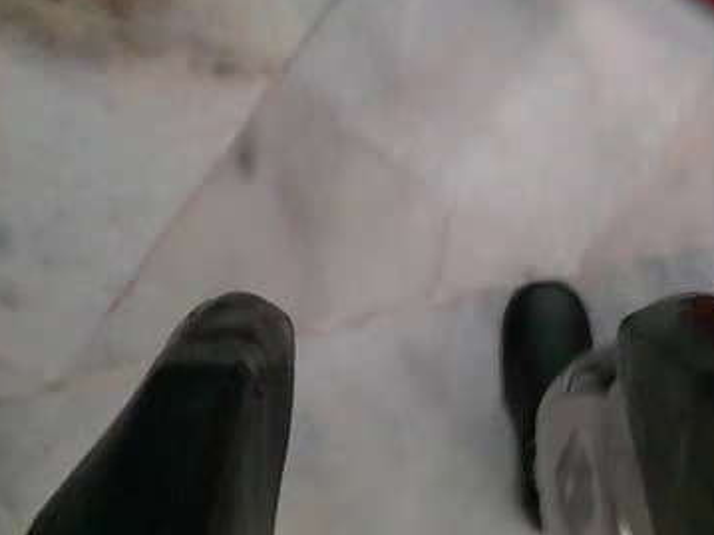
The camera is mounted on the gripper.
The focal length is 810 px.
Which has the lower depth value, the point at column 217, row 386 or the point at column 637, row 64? point at column 217, row 386
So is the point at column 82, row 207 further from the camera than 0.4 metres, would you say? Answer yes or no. Yes.
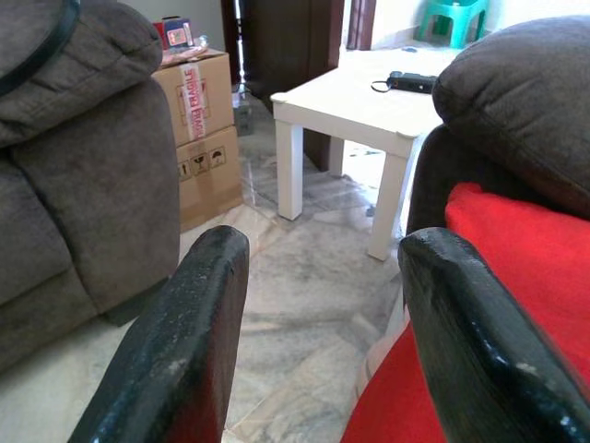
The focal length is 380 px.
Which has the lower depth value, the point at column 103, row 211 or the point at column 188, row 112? point at column 103, row 211
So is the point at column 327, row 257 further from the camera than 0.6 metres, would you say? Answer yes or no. Yes.
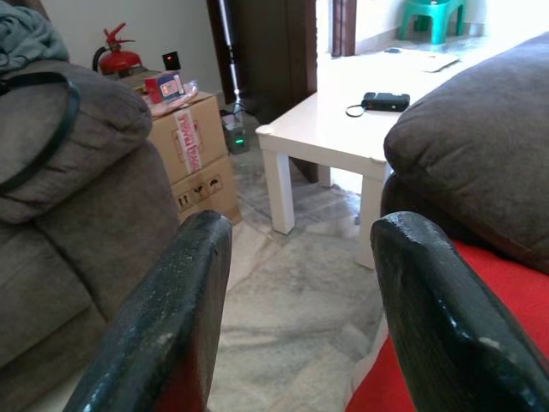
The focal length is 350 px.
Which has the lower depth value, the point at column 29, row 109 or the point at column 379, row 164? point at column 29, row 109
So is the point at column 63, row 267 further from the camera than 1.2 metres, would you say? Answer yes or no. No.
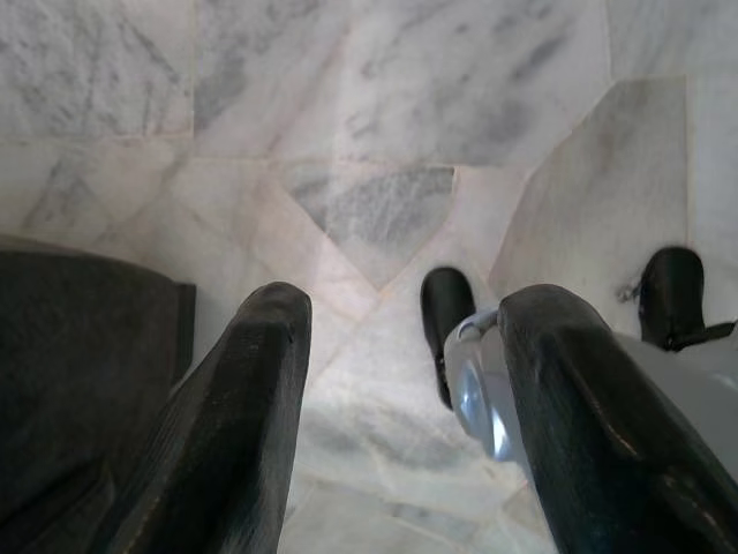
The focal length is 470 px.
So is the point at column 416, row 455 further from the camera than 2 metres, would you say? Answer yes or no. No.
